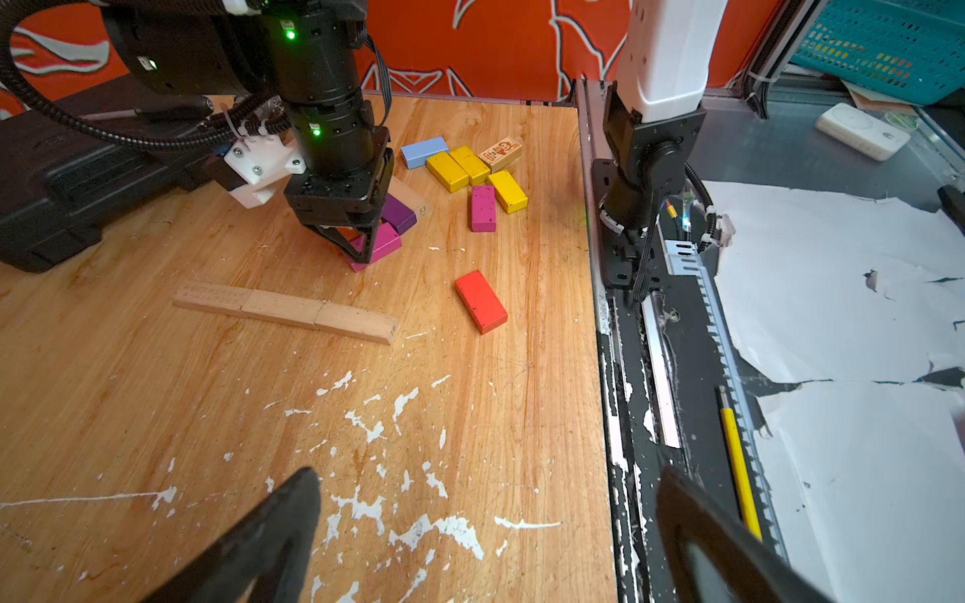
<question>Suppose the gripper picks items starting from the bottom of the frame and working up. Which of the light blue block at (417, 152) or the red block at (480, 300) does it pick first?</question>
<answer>The red block.</answer>
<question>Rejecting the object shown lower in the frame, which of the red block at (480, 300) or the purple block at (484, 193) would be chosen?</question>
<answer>The purple block.</answer>
